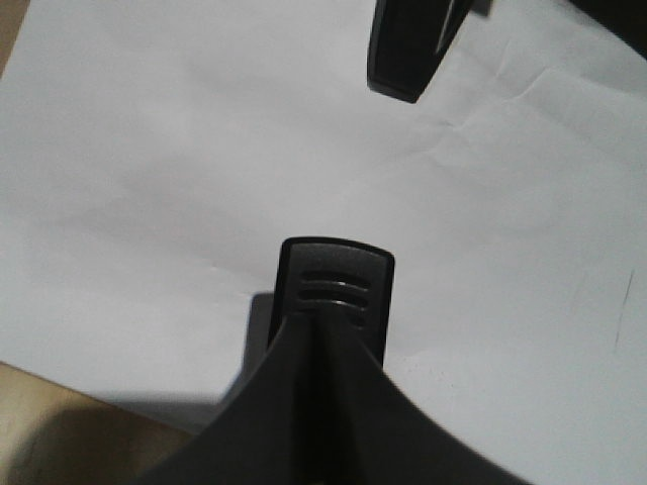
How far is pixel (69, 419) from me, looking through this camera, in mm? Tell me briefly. The camera sees pixel (69, 419) at a depth of 185 millimetres.
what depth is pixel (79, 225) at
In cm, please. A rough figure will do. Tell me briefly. Pixel (79, 225) lies at roughly 21 centimetres from the camera.
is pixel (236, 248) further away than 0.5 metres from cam No
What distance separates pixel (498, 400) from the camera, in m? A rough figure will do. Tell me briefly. In this image, the depth of pixel (498, 400) is roughly 0.20 metres.
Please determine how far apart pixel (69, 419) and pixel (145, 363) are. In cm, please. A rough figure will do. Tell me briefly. Straight-line distance, pixel (69, 419) to pixel (145, 363): 3 centimetres.
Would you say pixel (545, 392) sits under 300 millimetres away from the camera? Yes
